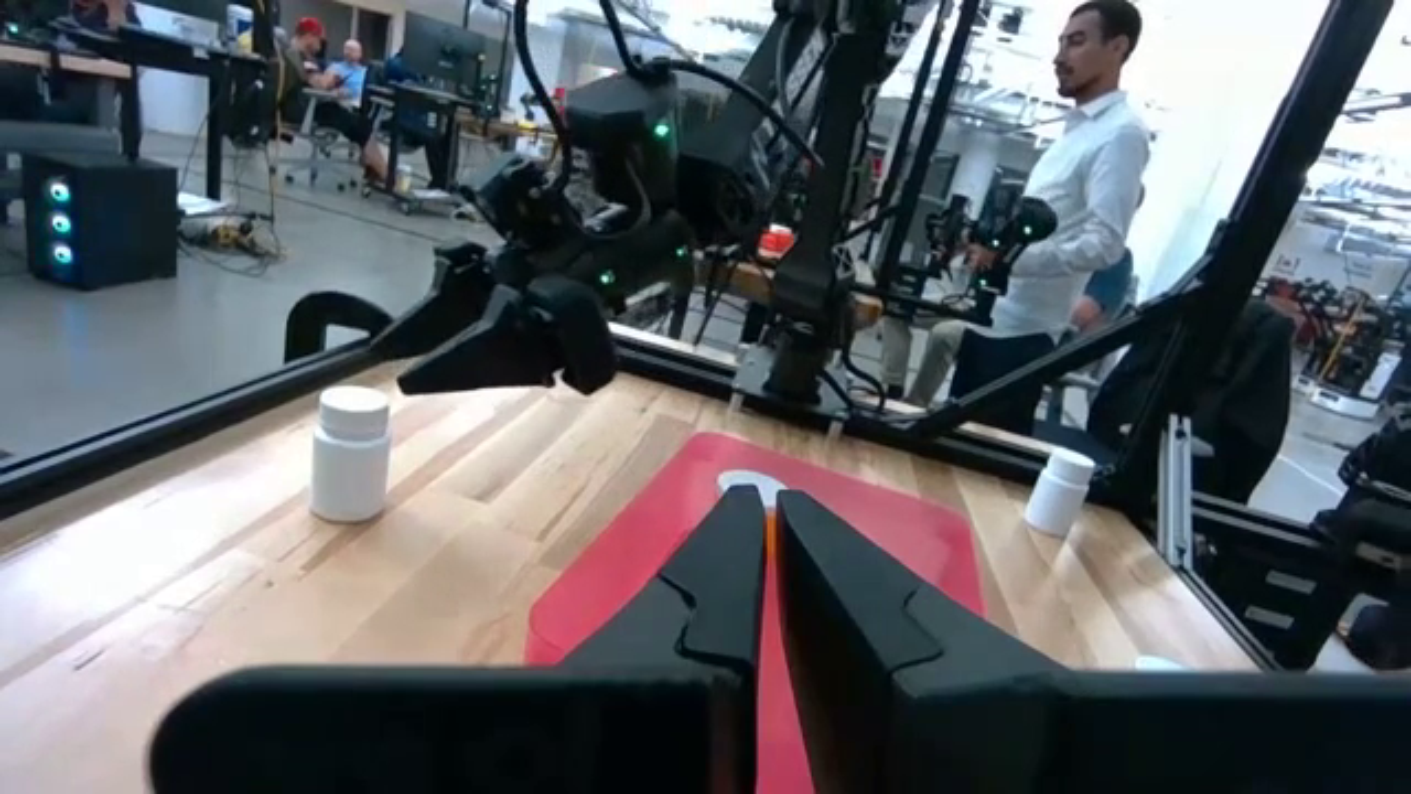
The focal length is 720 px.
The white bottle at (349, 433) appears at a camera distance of 15 inches.
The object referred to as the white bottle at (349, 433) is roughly 3 inches long.
